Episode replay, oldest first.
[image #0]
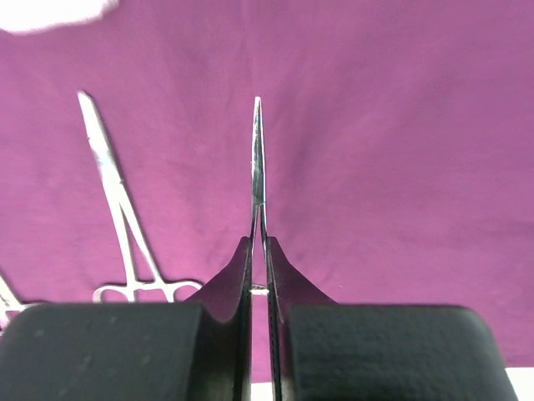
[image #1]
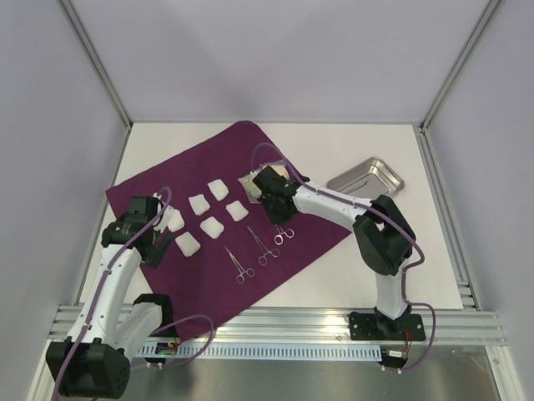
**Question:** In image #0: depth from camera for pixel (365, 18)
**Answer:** I'd estimate 12.9 cm.

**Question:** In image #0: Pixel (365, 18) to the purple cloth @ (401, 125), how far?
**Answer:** 4.9 cm or so.

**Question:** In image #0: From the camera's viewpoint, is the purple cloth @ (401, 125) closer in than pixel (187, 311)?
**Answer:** No.

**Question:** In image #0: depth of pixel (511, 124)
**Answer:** About 15.0 cm.

